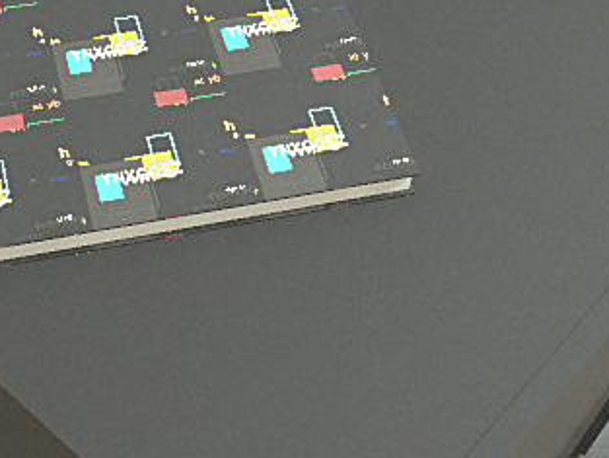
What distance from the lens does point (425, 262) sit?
0.389 m

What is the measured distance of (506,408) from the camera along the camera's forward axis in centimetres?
36.1

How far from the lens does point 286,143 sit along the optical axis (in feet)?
1.301

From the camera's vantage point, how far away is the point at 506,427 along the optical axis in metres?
0.357

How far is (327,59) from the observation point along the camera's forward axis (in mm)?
421

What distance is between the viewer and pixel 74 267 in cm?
37.3
